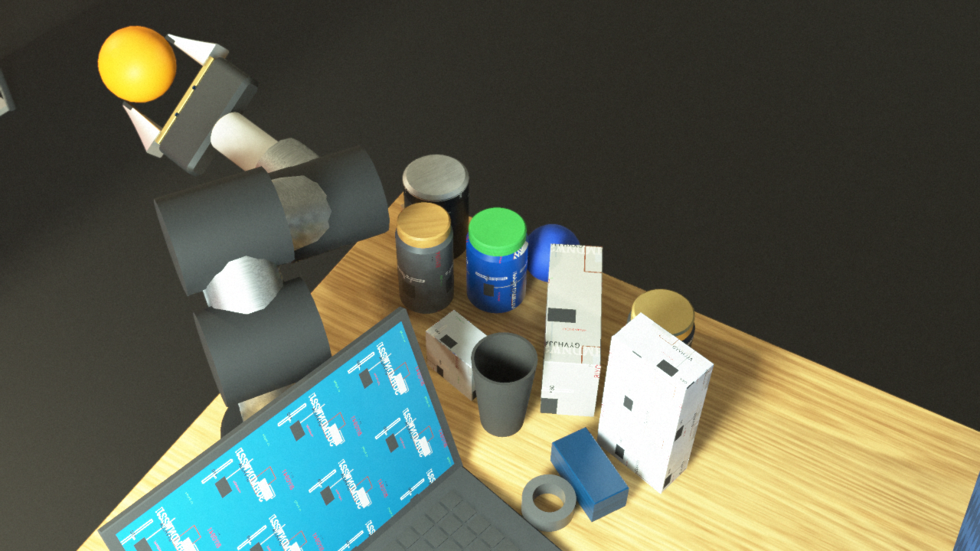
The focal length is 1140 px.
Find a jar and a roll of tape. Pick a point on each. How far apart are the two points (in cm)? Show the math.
Jar: pixel (425, 258), depth ≈ 120.5 cm
Roll of tape: pixel (553, 488), depth ≈ 111.9 cm
Difference in the image plane ≈ 26.3 cm
Depth difference = 120.5 - 111.9 = 8.6 cm
Distance = √(difference in the image plane² + depth difference²) = √(26.3² + 8.6²) = 27.7 cm
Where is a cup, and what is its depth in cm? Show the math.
Position in the image: (503, 366)
Edges: (504, 332), (504, 436)
Size in pixels = 436 - 332 = 104 px
Real size ≈ 11.1 cm
Depth = focal length · real size / size in pixels = 1140 · 11.1 / 104 = 121.7 cm
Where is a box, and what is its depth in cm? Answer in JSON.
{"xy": [453, 351], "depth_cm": 117.1}
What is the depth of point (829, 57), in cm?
285.6
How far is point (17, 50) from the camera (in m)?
2.83
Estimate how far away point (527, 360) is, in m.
1.13
